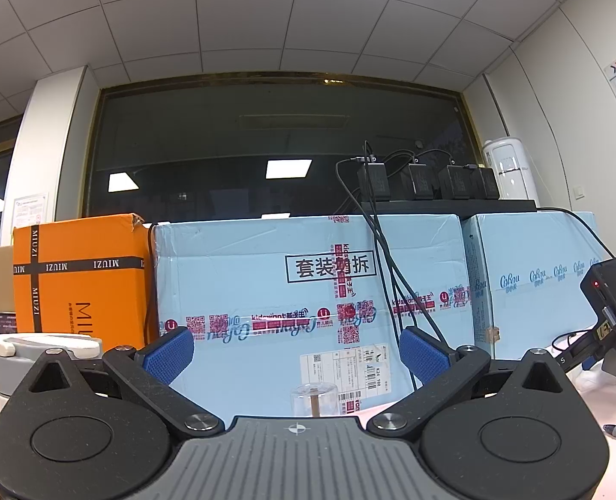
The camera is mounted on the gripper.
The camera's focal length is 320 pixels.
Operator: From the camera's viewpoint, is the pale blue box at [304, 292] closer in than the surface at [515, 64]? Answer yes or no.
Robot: yes
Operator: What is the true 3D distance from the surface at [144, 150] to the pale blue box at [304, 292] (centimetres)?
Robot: 235.7 cm
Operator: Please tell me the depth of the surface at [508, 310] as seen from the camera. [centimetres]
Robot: 49.3 cm
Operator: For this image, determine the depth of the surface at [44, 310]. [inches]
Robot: 12.1 in
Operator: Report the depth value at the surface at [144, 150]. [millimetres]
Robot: 2209 mm
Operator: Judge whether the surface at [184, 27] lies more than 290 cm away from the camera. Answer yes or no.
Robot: no
